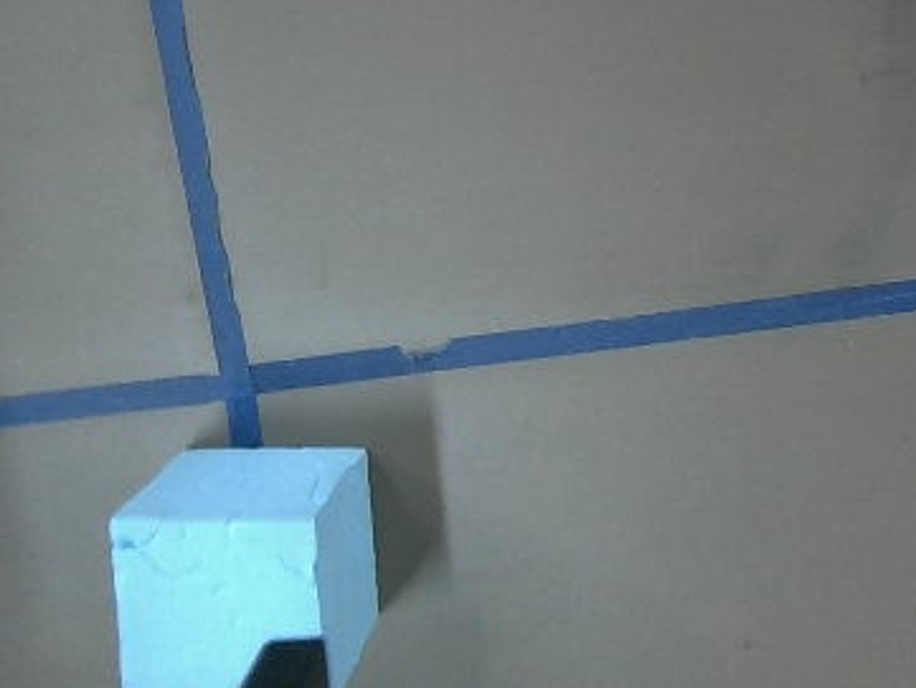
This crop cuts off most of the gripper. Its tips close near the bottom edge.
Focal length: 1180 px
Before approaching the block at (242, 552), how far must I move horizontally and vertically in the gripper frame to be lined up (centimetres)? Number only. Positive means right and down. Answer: [-10.9, 4.8]
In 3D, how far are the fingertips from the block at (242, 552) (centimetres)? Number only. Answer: 19.9
